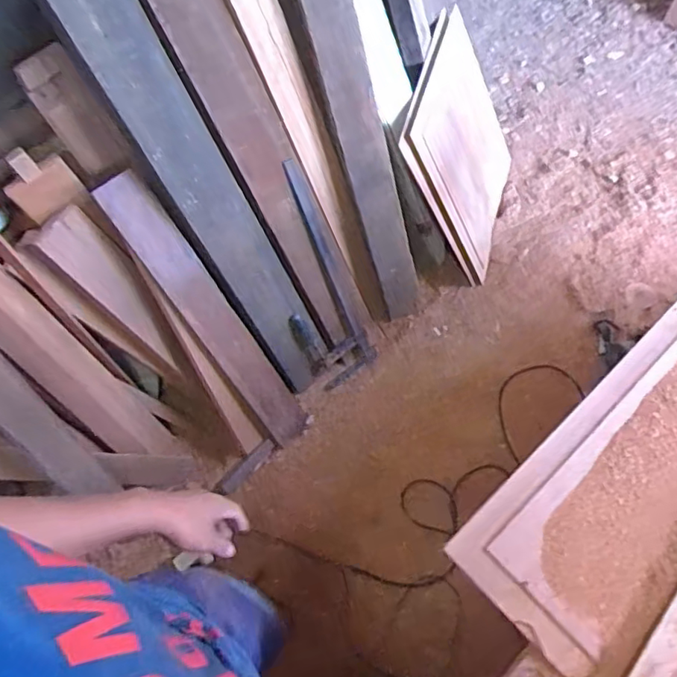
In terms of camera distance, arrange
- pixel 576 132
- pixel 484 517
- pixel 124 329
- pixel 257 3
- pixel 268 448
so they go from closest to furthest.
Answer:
pixel 484 517 < pixel 257 3 < pixel 124 329 < pixel 268 448 < pixel 576 132

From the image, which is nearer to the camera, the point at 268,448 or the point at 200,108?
the point at 200,108

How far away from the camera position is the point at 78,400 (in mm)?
1383

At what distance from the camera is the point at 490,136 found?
2.02m

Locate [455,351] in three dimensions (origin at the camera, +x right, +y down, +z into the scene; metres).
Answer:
(0.372, 0.041, 1.782)

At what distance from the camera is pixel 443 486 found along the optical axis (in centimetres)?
152.8

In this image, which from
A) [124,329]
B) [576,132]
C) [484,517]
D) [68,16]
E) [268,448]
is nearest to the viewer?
[484,517]

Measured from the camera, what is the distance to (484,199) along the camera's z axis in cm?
196.3

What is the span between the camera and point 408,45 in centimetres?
180.4

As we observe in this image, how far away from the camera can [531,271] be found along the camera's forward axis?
188.6 centimetres

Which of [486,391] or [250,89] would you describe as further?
[486,391]

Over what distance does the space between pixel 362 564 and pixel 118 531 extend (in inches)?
40.11

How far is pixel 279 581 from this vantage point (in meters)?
1.50

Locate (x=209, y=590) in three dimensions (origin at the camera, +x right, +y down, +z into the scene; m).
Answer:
(-0.179, 0.349, 0.778)

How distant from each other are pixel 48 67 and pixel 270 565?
1.29m

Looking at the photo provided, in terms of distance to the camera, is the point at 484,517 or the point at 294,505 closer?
the point at 484,517

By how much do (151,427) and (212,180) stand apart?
70.2cm

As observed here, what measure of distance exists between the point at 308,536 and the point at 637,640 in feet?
3.17

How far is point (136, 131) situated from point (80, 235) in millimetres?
282

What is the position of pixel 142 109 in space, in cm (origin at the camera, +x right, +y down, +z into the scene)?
(-41.4, -48.2, 118.6)

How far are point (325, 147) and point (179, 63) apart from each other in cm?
42.7

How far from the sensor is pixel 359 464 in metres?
1.64

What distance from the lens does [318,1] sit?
1.17 metres
